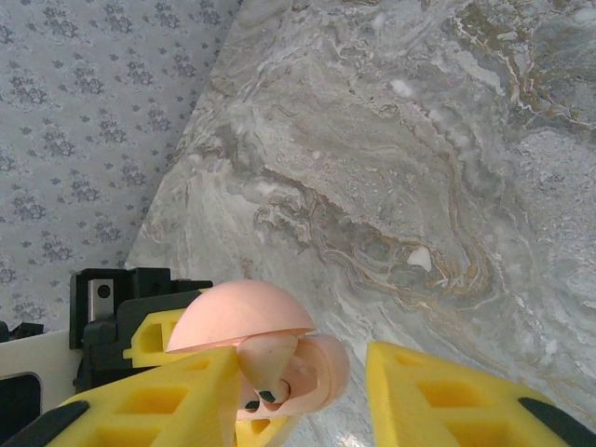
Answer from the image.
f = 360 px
What is the depth value of the spot at pixel column 535, row 250? Round it.

Roughly 24 centimetres.

Distance of the spot at pixel column 196, row 49 from the lens? Round it.

70 centimetres, roughly.

which one closer to camera, the spot at pixel column 574, row 86 or the spot at pixel column 392, row 123?

The closer one is the spot at pixel column 574, row 86.

The spot at pixel column 510, row 237 is how far from the camera? Round it.

Estimated at 26 centimetres.

What's the distance from my viewpoint to the spot at pixel column 39, row 202? Round it.

Approximately 60 centimetres.

Need depth of the spot at pixel column 447, row 279 from the camera. Round it.

28 centimetres, roughly.

How far apart are the spot at pixel column 447, row 279 and the spot at pixel column 392, row 123 in real space, point to point? Round it.

~17 centimetres

How long would a straight line from the spot at pixel column 574, row 86 to the spot at pixel column 535, row 250 be? Round it.

13 centimetres or so.

